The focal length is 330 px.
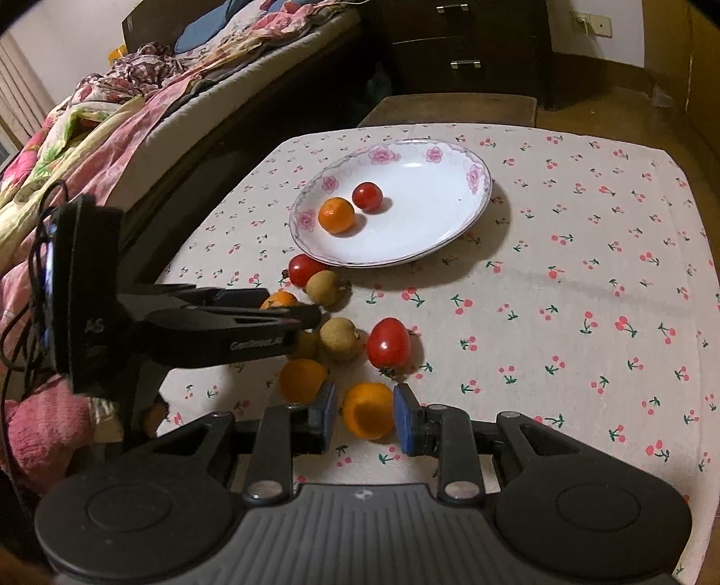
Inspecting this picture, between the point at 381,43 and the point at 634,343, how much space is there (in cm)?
110.0

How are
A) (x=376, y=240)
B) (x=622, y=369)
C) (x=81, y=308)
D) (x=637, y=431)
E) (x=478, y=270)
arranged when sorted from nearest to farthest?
(x=81, y=308), (x=637, y=431), (x=622, y=369), (x=478, y=270), (x=376, y=240)

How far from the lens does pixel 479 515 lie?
4.9 cm

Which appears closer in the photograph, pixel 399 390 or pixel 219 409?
pixel 399 390

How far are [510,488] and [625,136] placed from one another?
1128 mm

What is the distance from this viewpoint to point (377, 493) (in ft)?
0.184

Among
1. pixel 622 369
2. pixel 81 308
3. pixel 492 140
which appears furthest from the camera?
pixel 492 140

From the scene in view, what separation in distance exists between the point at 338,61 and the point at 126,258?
732 mm

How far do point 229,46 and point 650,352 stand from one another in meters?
0.838

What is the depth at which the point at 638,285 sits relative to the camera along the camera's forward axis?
0.190 metres

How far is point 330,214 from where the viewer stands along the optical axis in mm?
294

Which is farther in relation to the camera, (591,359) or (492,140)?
(492,140)

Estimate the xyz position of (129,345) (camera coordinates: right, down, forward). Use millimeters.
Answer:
(-113, 16, 133)

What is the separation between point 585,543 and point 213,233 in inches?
17.67

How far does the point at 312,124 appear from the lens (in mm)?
672

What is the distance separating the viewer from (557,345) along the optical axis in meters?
0.195

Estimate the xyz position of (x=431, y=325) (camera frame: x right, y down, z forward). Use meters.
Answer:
(0.048, 0.009, 0.234)

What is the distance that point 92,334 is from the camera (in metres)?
0.111

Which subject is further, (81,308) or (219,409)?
(219,409)

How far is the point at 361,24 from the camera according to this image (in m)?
0.759

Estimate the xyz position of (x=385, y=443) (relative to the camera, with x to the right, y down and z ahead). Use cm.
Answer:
(1.4, 8.2, 19.8)

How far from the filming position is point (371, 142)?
0.411m

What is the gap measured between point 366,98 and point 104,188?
2.674ft
